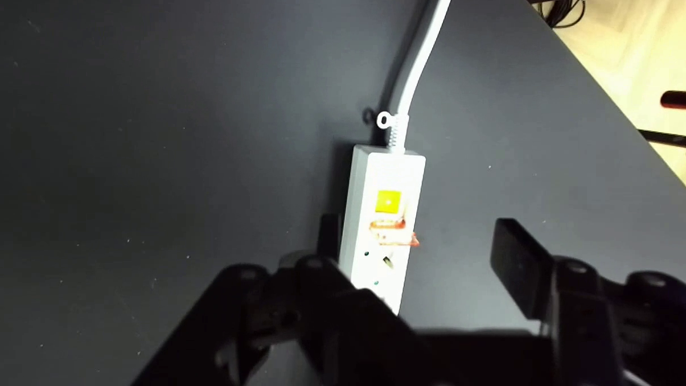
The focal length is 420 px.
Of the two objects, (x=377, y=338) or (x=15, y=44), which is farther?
(x=15, y=44)

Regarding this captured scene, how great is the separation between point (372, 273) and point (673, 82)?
6.044 feet

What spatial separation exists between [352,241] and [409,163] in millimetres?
78

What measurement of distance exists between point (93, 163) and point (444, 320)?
0.353 m

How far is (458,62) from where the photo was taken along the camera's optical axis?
35.6 centimetres

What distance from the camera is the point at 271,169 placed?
33.9cm

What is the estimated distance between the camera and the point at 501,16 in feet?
1.166

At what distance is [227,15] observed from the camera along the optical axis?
0.979ft

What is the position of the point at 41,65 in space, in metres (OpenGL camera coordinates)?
(-0.200, 0.084, -0.278)

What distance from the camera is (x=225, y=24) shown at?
0.300m

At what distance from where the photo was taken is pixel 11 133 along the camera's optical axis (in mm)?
285

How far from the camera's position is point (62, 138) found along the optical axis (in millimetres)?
294

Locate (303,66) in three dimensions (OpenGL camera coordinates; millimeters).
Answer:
(-31, 97, -322)

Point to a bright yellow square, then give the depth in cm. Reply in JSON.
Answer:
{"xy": [387, 201], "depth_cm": 32.9}

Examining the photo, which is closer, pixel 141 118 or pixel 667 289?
pixel 667 289

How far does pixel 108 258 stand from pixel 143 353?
0.300 ft

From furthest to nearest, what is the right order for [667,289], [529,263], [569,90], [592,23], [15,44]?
[592,23] → [569,90] → [15,44] → [529,263] → [667,289]

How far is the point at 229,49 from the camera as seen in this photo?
0.305 meters
